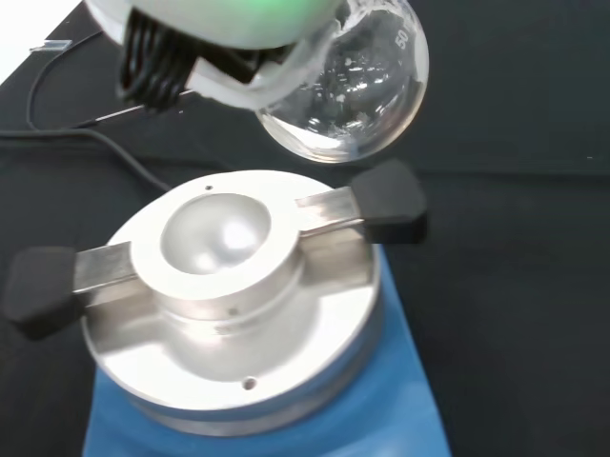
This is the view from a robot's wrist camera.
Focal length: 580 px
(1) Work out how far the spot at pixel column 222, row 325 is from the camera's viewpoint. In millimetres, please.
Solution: 252 millimetres
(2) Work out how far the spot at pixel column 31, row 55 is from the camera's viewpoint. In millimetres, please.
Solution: 651 millimetres
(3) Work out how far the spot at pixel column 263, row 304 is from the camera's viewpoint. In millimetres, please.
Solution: 252 millimetres
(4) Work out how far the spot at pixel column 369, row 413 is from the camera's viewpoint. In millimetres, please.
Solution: 258 millimetres
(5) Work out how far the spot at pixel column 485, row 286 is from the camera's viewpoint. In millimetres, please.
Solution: 369 millimetres
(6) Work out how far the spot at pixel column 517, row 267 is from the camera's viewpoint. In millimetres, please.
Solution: 376 millimetres
